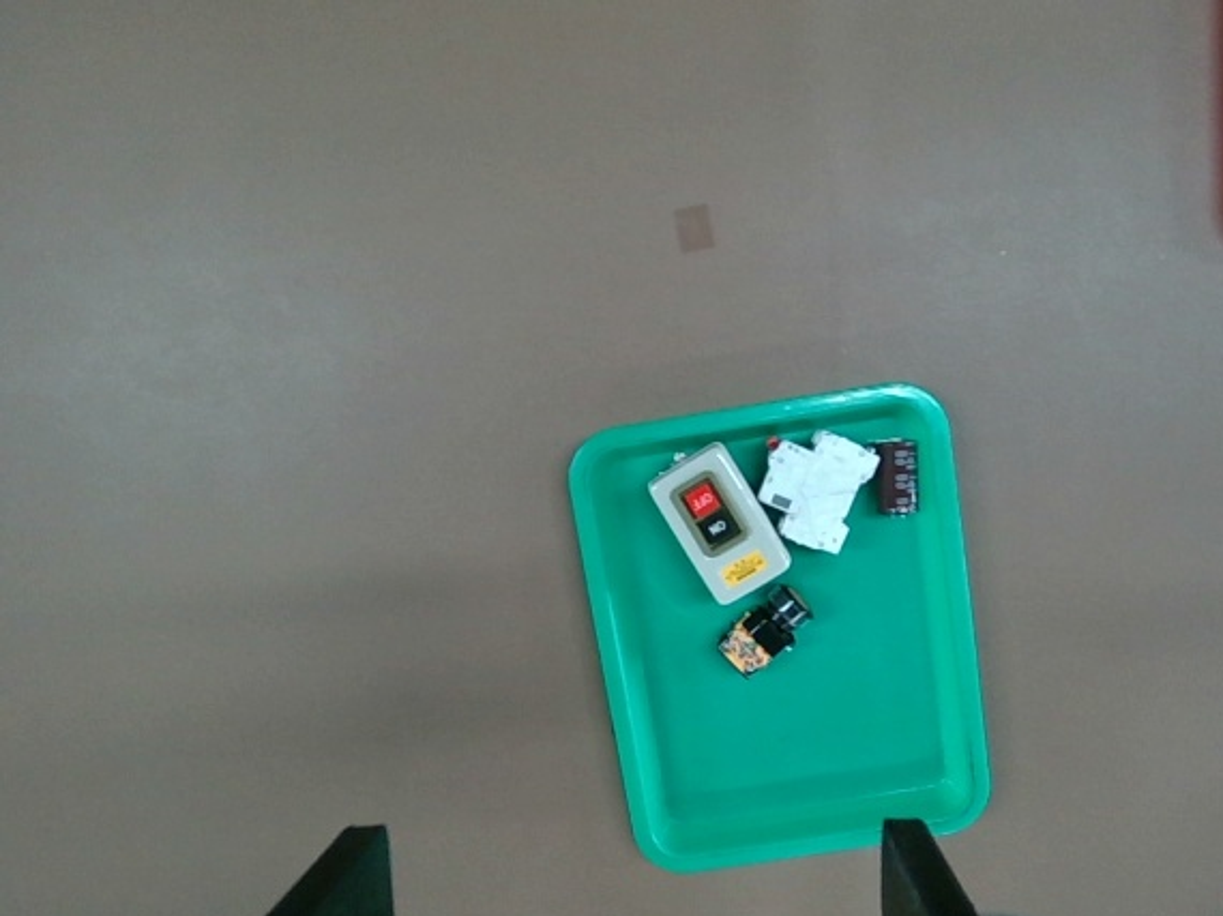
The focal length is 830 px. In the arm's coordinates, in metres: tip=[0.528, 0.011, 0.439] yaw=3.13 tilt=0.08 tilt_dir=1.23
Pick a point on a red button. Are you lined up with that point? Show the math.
Red button: at (702, 503)
Spot straight below the gripper: (693, 521)
Offset right in the image ≈ 0.006 m
Offset up in the image ≈ 0.012 m
Image right, in the arm's axes = (cos(yaw), sin(yaw)) = (cos(3.13), sin(3.13)) = (-1.000, 0.012)
Image up, in the arm's axes = (-sin(yaw), cos(yaw)) = (-0.012, -1.000)
Move = offset right · image right + offset up · image up = 0.006 · (-1.000, 0.012) + 0.012 · (-0.012, -1.000) = (-0.006, -0.012) m
New position = tip + move = (0.528, 0.011) + (-0.006, -0.012) = (0.522, -0.001) m
Distance to move = √((-0.006)² + (-0.012)²) = 0.013 m
Lined up (within 0.02 m)? 0.013 < 0.02, so yes
